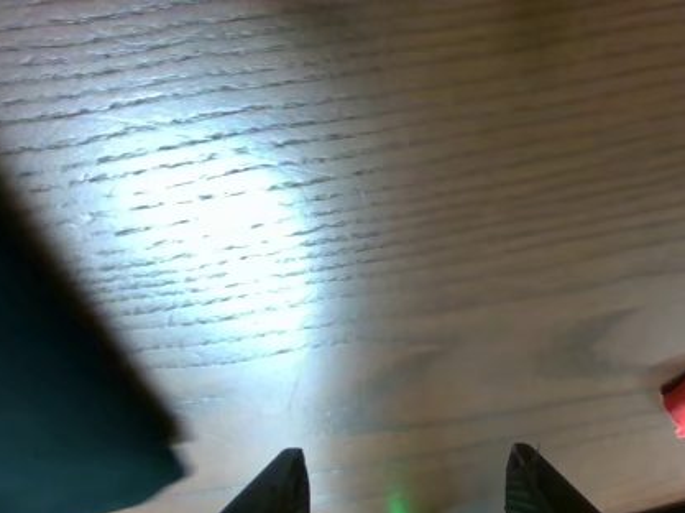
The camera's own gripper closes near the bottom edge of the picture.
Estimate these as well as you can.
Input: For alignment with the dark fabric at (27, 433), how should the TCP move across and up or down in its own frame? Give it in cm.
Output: 13.0 left / 4.8 down
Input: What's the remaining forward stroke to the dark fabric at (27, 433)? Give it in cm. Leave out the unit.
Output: 7.3
